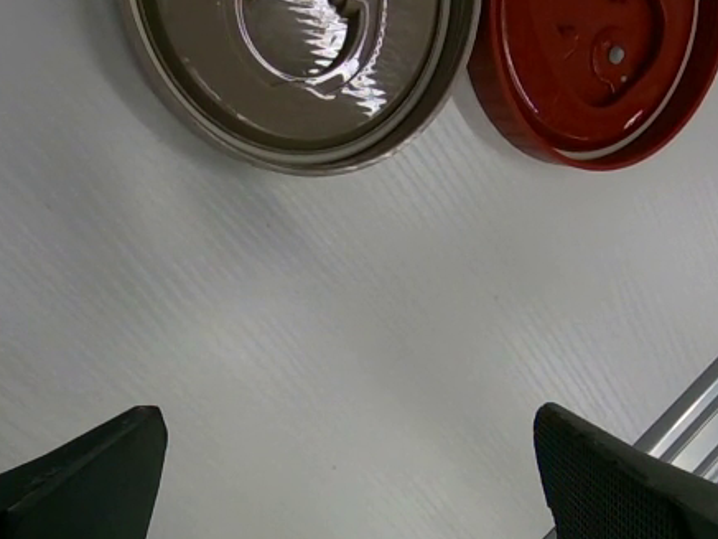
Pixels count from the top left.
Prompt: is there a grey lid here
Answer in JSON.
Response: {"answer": true}

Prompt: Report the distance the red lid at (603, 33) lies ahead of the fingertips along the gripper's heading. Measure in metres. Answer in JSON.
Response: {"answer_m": 0.172}

